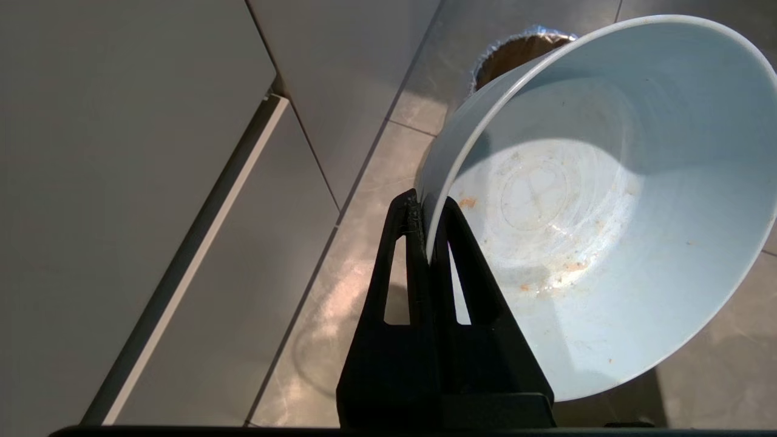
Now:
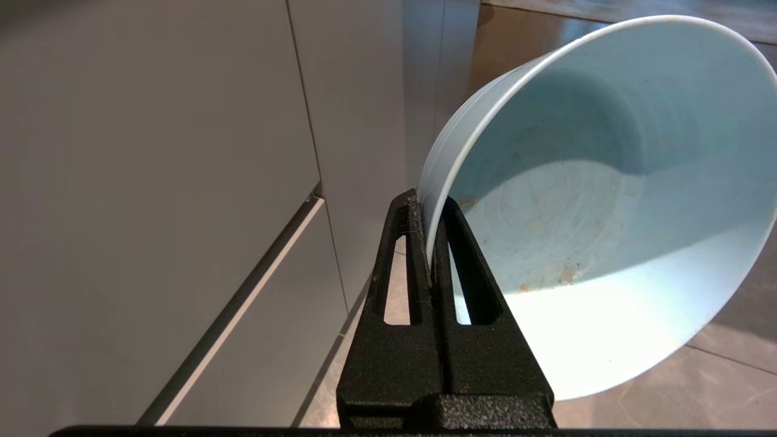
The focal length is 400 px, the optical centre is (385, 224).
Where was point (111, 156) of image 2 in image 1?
out of view
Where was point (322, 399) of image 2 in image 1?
[317, 296]
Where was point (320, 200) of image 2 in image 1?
[283, 100]
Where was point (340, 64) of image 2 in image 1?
out of view
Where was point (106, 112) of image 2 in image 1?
out of view
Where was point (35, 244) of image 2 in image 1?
out of view
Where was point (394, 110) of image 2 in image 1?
out of view
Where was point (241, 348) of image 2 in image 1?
[194, 318]
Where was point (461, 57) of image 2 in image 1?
out of view
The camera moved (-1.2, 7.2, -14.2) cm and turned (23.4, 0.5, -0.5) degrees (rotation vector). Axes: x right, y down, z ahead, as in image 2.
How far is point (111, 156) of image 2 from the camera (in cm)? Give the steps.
In image 1: out of view, so can't triangulate
Depth ≈ 22.8 cm
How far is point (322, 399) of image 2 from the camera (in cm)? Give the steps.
In image 1: (317, 296)
Lens distortion: small
Corrected for the turn = (317, 296) rotated by (-23.4, -0.5, 0.5) degrees = (299, 489)
Parallax in y = 489 - 399 = 90 px
Pixels from centre = 489 - 224 = 265 px
Depth = (focal length × move down - pixels from centre × move ahead) / parallax = (400 × 7.2 - 265 × (-14.2)) / 90 = (2880 - (-3763)) / 90 = 6643 / 90 = 73.8 cm
